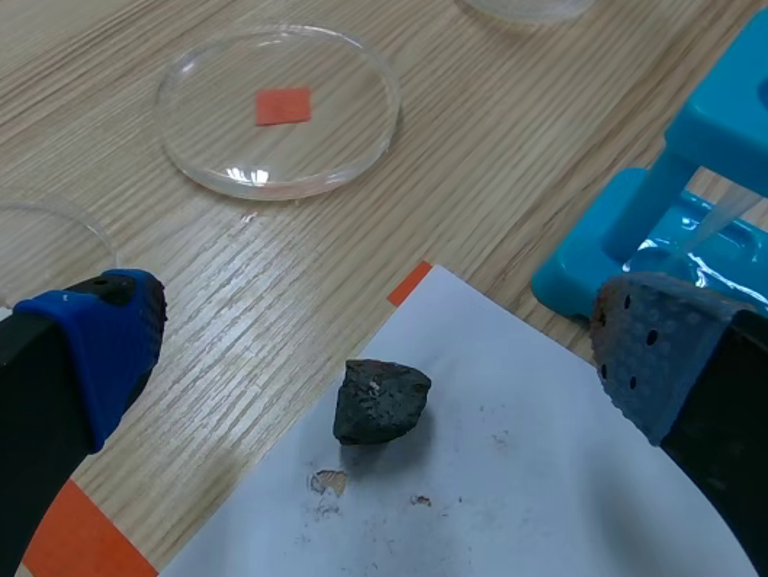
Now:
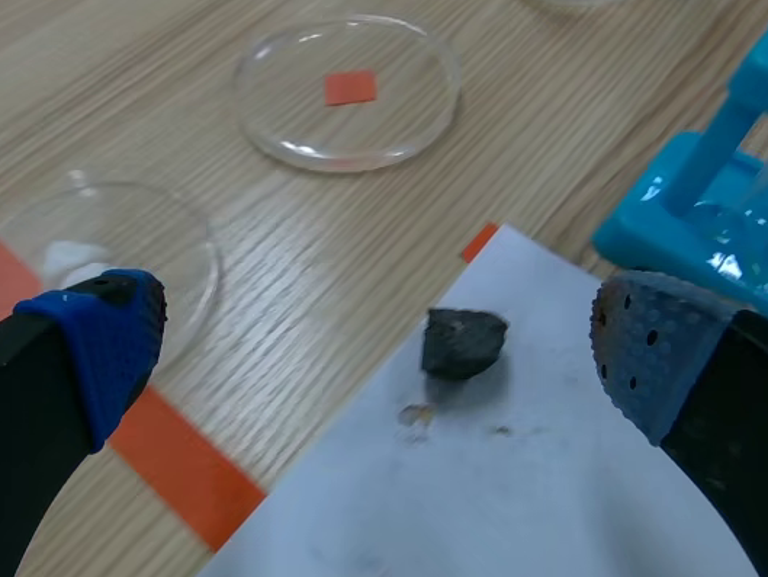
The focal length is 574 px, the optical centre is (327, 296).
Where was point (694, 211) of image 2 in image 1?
[637, 255]
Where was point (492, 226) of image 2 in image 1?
[425, 265]
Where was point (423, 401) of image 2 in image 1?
[337, 465]
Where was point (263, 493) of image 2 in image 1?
[154, 570]
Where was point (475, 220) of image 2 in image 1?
[408, 257]
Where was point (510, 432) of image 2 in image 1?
[431, 501]
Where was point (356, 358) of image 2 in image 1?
[268, 413]
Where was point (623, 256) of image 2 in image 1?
[562, 303]
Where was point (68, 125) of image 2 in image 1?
out of view
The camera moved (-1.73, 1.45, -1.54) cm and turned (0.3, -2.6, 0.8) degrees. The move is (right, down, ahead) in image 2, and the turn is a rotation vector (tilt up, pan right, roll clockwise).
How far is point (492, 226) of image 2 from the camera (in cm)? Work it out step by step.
Same point in image 1: (425, 265)
Lens distortion: small
Without the rotation = (425, 265) rotated by (-0.3, 2.6, -0.8) degrees = (452, 266)
Disparity in x = 452 - 492 = -40 px
Pixels from centre = 452 - 327 = 125 px
Depth = (focal length * move right - pixels from centre * move ahead) / disparity = (574 * (-1.73) - 125 * (-1.54)) / (-40) = (-993.02 - (-192.5)) / (-40) = -800.52 / (-40) = 20.0 cm
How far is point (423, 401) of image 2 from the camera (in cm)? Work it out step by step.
Same point in image 1: (337, 465)
Lens distortion: small
Without the rotation = (337, 465) rotated by (-0.3, 2.6, -0.8) degrees = (366, 468)
Disparity in y = 468 - 401 = 67 px
Pixels from centre = 468 - 296 = 172 px
Depth = (focal length * move down - pixels from centre * move ahead) / disparity = (574 * 1.45 - 172 * (-1.54)) / 67 = (832.3 - (-264.88)) / 67 = 1097.18 / 67 = 16.4 cm
